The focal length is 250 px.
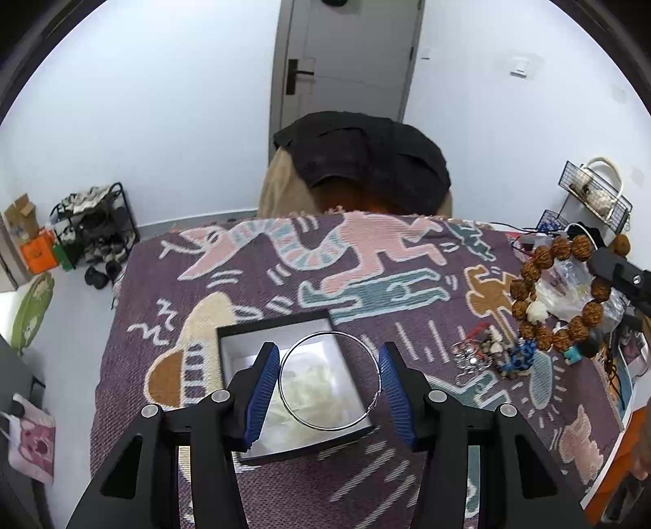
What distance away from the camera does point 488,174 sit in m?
0.895

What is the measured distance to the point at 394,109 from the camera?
1353mm

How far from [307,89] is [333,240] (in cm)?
131.1

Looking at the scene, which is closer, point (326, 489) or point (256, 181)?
point (326, 489)

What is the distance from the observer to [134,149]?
1.026m

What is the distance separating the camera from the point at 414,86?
3.887ft

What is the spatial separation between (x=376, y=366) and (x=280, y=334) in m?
0.108

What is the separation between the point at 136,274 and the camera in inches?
11.40

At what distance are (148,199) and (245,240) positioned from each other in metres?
1.516

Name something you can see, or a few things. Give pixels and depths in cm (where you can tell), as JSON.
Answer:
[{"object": "thin silver hoop", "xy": [330, 380]}, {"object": "draped chair", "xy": [358, 171], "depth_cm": 54.9}, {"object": "whole bracelet", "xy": [560, 293]}, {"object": "open black box", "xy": [321, 321], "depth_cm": 23.2}, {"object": "patterned cloth", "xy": [284, 285], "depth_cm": 32.5}]

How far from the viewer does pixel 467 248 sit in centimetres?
43.7

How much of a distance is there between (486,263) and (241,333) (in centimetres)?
44.9

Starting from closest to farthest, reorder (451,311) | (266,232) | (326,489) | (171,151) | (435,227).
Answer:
(326,489)
(451,311)
(266,232)
(435,227)
(171,151)

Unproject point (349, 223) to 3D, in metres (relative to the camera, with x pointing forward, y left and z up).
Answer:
(0.403, -0.036, 0.098)

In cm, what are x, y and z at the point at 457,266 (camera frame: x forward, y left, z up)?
(40.0, -22.9, 3.0)

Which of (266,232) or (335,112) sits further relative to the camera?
(335,112)

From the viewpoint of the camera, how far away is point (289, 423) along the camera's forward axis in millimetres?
185

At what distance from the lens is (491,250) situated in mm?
454
